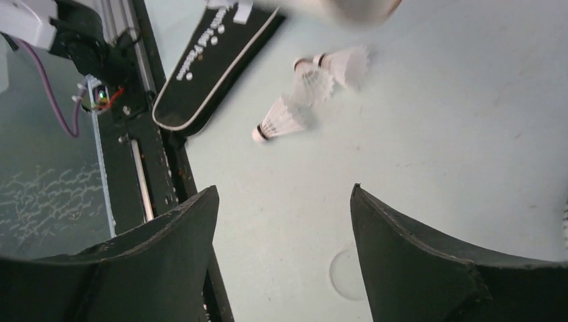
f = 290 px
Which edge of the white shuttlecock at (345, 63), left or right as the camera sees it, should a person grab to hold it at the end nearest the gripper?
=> left
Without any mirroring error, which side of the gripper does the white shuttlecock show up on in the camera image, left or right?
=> right
